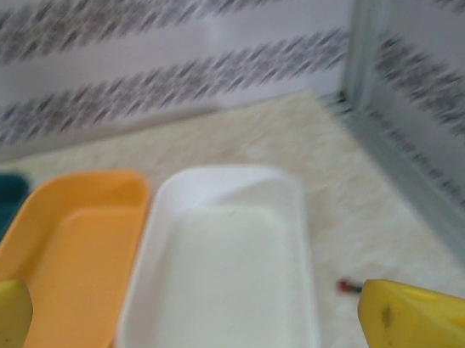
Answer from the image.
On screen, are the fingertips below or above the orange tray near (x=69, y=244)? Below
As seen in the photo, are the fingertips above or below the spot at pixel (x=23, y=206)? Below
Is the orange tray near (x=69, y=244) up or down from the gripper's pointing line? Down
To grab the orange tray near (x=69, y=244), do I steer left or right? Left
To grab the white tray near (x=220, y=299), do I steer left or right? Right
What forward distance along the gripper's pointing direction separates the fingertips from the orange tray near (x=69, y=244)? Around 28.6 centimetres
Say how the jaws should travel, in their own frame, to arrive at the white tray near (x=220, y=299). Right: 2.9 centimetres / down: 20.3 centimetres / forward: 18.9 centimetres
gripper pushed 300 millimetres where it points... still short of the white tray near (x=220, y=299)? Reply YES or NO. NO
